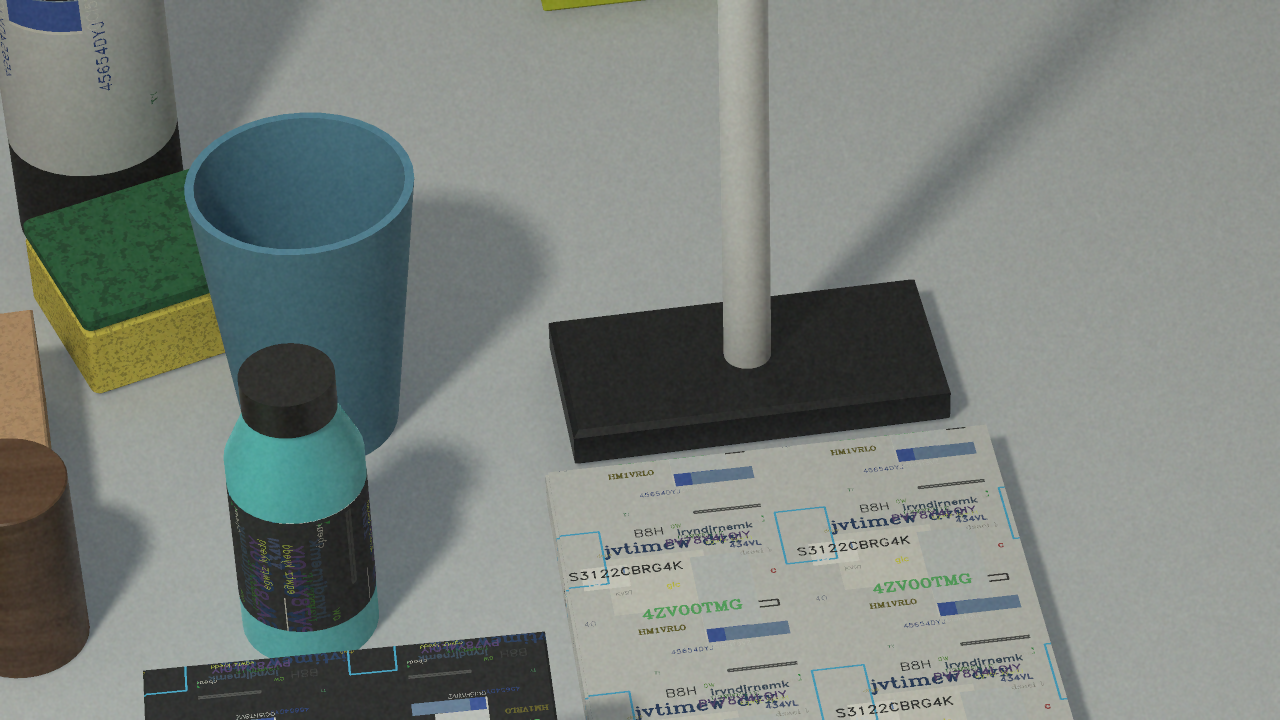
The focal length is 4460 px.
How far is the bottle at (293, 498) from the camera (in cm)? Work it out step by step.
Actual span ≈ 4.4 cm
Opposite edges: (229, 505), (368, 491)
Span in the image = √((368 - 229)² + (505 - 491)²) = 140 px
Depth = focal length · actual span / span in the image = 4460 · 4.4 / 140 = 140.2 cm
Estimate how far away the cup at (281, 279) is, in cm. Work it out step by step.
Actual span ≈ 6.6 cm
Opposite edges: (205, 275), (406, 288)
Span in the image = √((406 - 205)² + (288 - 275)²) = 201 px
Depth = focal length · actual span / span in the image = 4460 · 6.6 / 201 = 146.4 cm
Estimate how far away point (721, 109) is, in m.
1.44
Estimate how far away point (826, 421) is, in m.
1.49
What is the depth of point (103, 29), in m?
1.51
